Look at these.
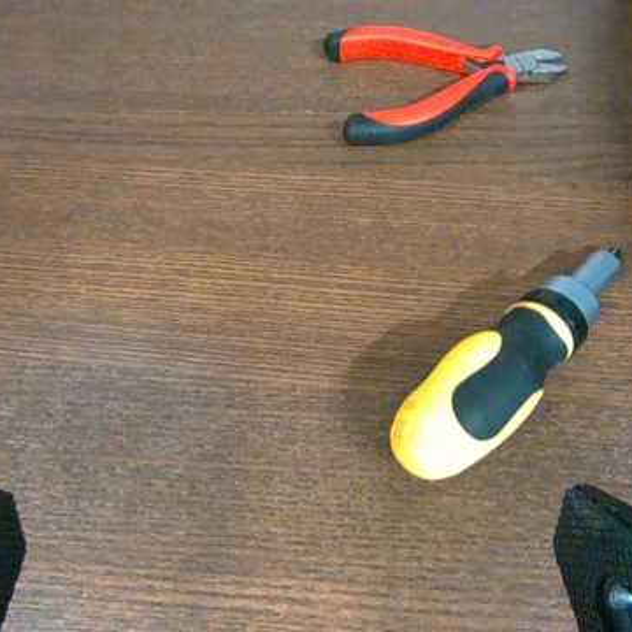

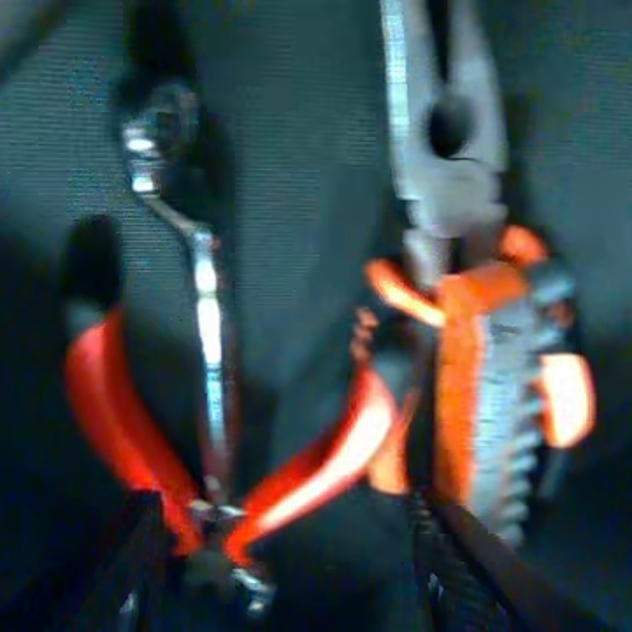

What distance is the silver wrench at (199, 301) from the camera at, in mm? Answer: 124
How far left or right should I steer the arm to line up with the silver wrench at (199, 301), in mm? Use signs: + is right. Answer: -20
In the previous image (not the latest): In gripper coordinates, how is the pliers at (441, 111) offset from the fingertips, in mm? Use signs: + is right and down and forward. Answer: (64, -44, 186)
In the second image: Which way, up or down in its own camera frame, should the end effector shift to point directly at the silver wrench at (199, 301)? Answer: up
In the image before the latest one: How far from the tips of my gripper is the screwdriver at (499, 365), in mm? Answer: 98
